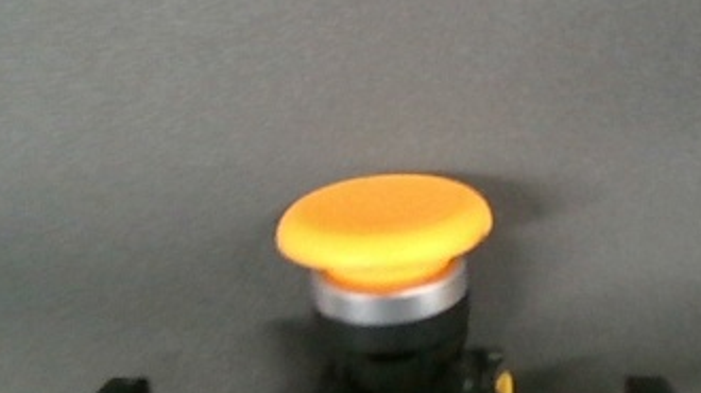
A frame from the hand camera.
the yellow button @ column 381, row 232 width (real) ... 0.039 m
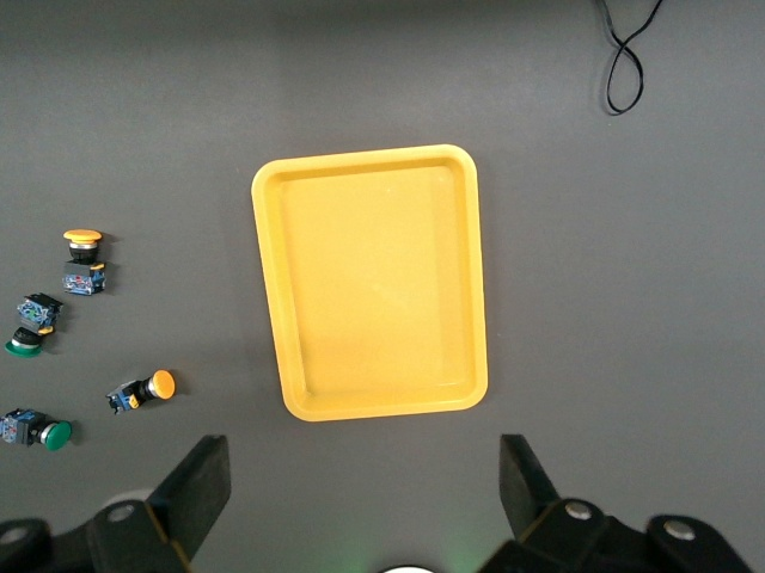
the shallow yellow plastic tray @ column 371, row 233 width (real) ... 0.264 m
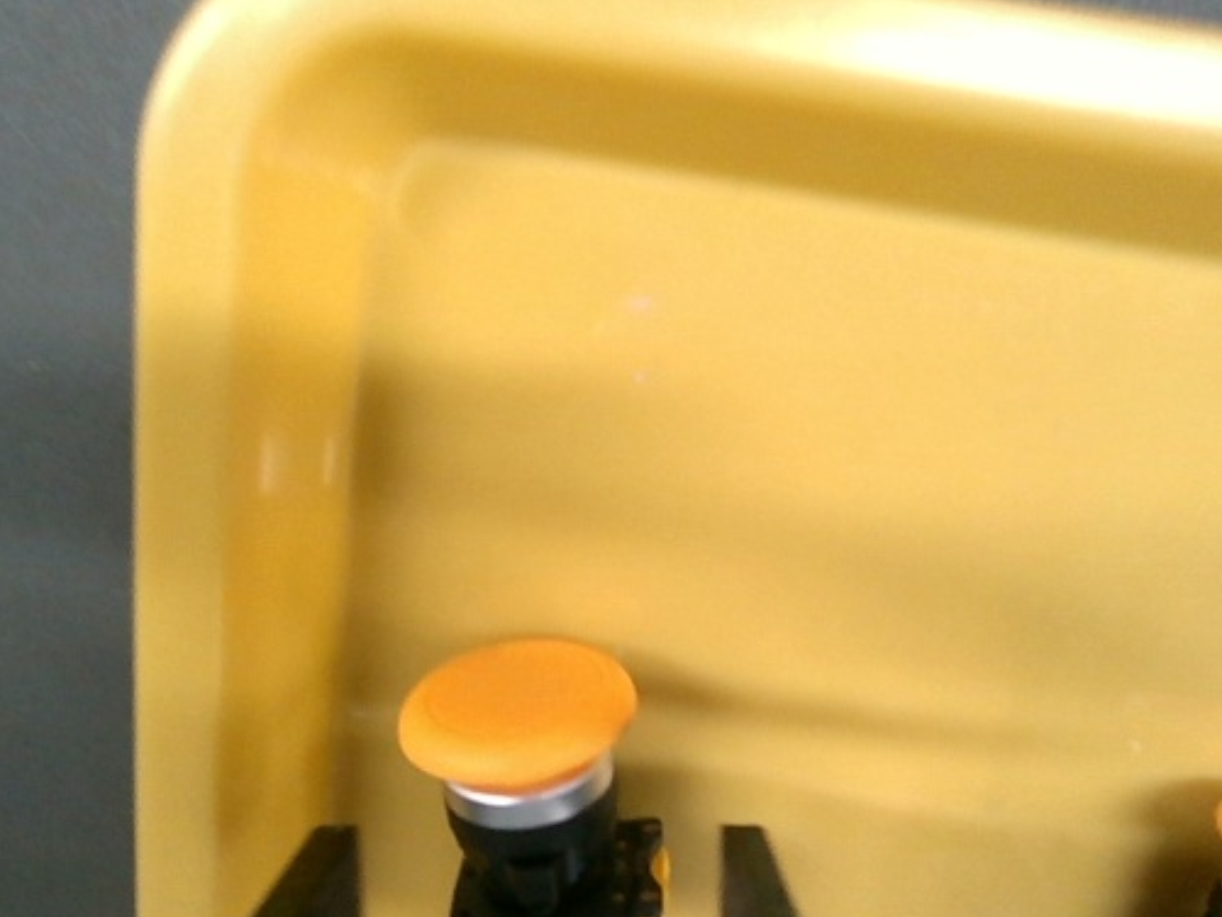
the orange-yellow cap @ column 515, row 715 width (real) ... 0.037 m
